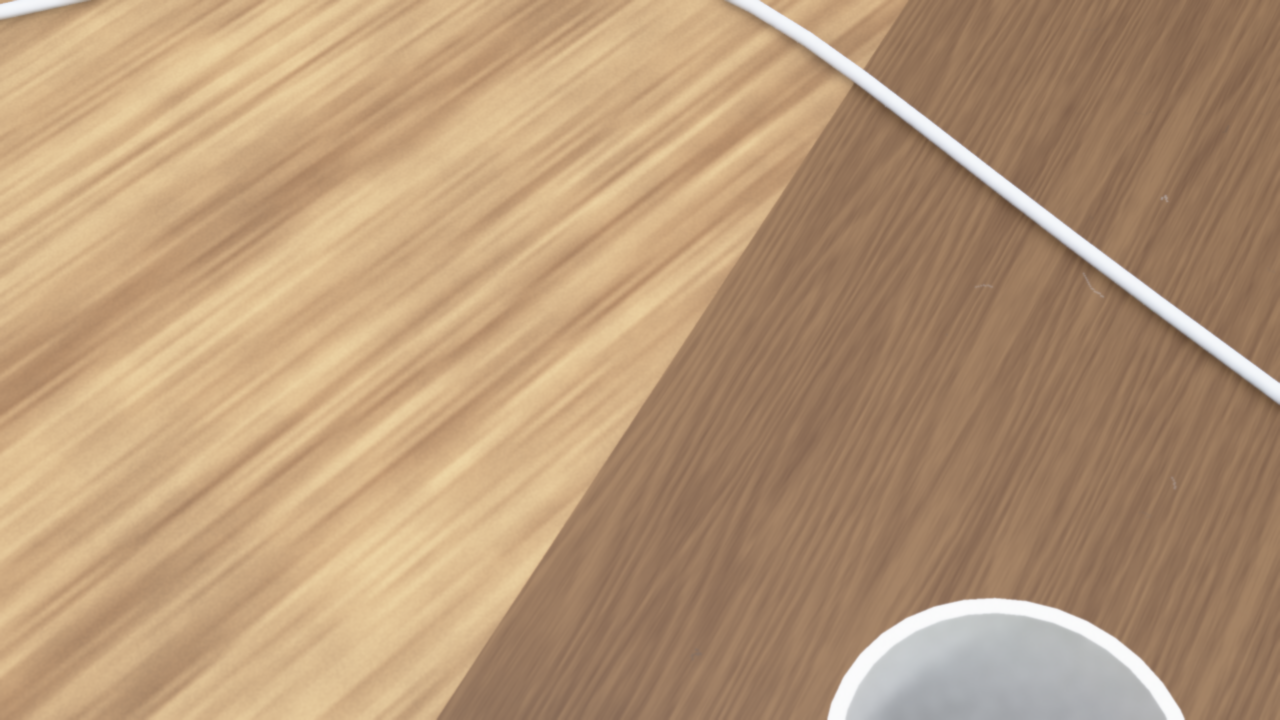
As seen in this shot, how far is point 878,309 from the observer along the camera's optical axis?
55.9cm

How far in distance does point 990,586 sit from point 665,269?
130mm

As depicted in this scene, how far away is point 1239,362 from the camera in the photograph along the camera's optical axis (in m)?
0.55

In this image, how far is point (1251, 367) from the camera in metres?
0.55

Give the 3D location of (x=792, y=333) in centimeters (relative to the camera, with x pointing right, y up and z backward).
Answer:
(4.2, 0.7, -55.4)

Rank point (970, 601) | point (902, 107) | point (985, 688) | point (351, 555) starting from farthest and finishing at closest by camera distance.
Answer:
point (902, 107) > point (351, 555) > point (985, 688) > point (970, 601)

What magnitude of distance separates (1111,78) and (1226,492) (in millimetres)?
148

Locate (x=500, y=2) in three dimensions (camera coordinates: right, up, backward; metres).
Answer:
(-0.044, 0.112, -0.626)

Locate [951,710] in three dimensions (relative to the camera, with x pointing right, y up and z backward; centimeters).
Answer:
(6.6, -7.4, -42.4)

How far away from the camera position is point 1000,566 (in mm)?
513

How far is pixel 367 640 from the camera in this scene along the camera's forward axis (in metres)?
0.50

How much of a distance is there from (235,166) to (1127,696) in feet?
1.03

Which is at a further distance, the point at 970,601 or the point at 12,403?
the point at 12,403

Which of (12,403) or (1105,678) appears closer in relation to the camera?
(1105,678)

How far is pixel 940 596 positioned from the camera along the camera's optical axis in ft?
1.67

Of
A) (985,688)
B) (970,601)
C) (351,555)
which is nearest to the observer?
(970,601)

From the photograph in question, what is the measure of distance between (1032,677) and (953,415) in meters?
0.14

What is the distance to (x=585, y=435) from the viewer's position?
0.53 m

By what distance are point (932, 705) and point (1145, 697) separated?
53mm

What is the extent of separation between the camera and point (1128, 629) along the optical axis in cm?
50.3

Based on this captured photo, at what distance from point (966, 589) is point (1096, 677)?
11.6cm

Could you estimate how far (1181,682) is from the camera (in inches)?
19.48
